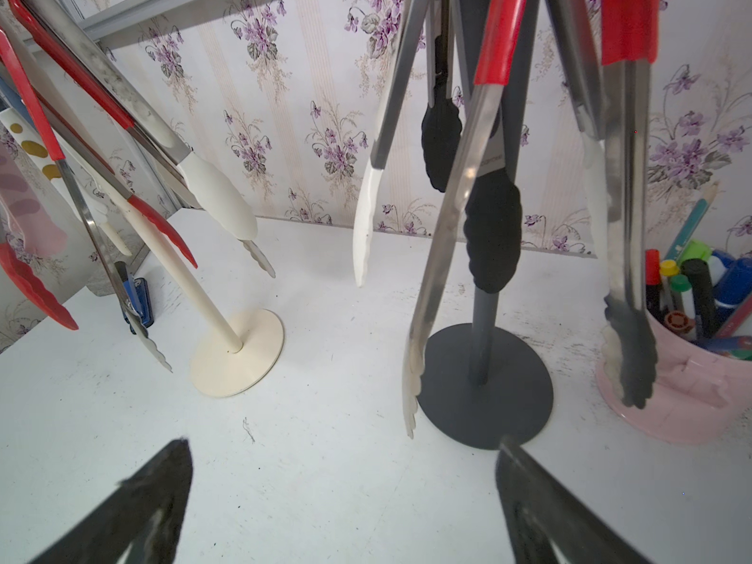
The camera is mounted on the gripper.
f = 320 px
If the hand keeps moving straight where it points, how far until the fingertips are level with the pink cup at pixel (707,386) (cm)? 10.9 cm
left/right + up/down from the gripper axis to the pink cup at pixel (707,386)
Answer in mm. right: 260 mm, down: 78 mm
